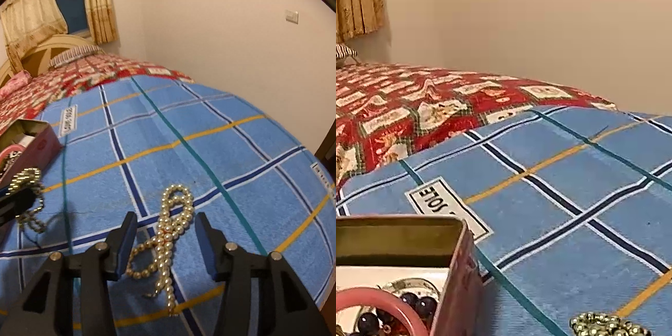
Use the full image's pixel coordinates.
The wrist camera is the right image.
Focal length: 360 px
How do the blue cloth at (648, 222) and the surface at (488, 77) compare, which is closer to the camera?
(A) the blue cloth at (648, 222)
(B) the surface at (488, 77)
(A)
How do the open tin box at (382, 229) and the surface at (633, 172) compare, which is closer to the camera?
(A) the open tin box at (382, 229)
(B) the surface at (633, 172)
(A)
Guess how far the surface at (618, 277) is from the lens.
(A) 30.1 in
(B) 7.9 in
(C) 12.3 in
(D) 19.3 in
(B)
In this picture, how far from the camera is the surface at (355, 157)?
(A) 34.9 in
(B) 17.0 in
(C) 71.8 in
(B)
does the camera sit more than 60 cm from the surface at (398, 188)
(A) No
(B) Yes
(A)
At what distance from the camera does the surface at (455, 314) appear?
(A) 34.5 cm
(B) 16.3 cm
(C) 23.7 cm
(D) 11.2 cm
(B)
